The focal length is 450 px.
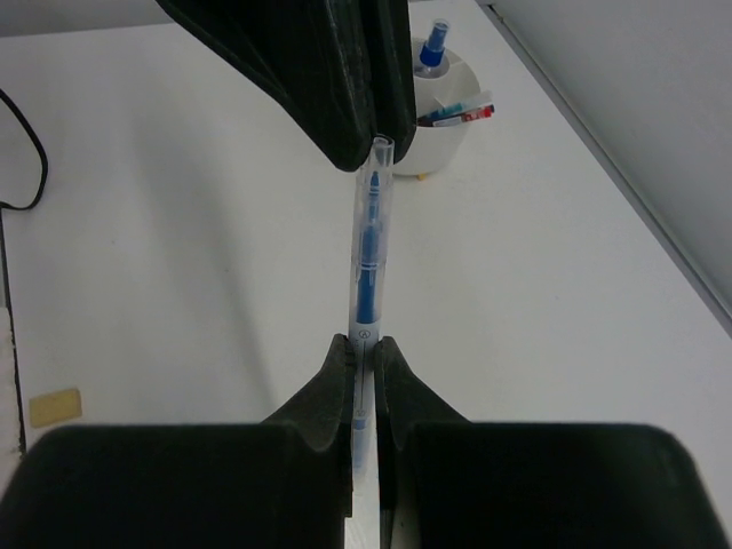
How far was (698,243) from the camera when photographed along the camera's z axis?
1.884 feet

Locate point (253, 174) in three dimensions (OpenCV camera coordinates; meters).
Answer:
(-0.132, -0.115, 0.501)

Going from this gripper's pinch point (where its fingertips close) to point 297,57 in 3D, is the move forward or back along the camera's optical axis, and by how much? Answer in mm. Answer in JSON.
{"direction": "back", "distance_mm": 43}

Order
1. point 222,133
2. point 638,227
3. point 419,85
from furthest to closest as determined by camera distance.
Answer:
point 638,227, point 222,133, point 419,85

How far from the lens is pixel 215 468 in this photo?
0.106 feet

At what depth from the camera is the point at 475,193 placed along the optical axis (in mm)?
544

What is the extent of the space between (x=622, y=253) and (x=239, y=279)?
446 mm

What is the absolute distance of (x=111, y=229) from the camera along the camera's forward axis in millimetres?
441

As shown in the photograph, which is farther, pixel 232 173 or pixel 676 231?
pixel 676 231

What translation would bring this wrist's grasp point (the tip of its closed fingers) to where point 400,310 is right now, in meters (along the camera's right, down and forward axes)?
(0.031, 0.010, 0.306)

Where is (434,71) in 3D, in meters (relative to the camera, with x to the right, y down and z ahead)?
(0.064, -0.212, 0.460)

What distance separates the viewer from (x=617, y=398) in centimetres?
45.1

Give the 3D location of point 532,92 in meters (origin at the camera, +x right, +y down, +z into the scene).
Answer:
(0.235, -0.271, 0.654)

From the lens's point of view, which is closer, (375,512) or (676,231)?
(375,512)

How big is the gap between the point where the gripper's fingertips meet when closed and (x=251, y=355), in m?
0.284

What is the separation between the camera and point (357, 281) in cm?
11.9

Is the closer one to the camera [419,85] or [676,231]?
[419,85]

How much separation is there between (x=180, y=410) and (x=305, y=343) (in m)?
0.120

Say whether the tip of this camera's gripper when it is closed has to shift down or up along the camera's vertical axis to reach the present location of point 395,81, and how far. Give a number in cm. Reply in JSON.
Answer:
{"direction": "up", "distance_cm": 6.8}

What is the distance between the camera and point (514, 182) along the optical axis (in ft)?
1.851

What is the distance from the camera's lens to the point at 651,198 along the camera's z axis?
2.007 ft

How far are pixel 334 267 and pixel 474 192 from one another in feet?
0.666

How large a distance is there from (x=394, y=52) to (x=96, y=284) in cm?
40.9

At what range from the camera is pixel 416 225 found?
1.663ft

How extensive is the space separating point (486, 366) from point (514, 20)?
622 millimetres

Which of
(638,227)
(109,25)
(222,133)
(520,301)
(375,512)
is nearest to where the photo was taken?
(375,512)

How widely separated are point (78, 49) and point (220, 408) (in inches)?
18.97
